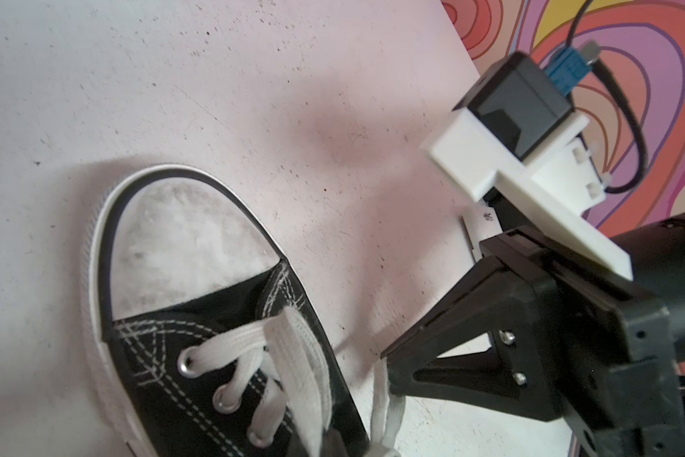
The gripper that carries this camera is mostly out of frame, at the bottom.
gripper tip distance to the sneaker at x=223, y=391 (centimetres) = 4
